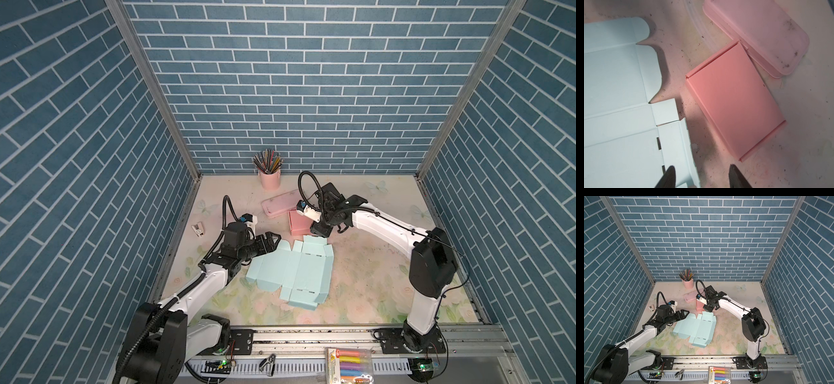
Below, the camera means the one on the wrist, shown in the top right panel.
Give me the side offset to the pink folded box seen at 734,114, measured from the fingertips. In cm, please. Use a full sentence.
Measured sideways from the fingers, the position of the pink folded box seen at 734,114 is 5.4 centimeters right.
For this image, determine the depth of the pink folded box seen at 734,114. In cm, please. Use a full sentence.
Measured from the camera, the pink folded box seen at 734,114 is 17.8 centimeters away.
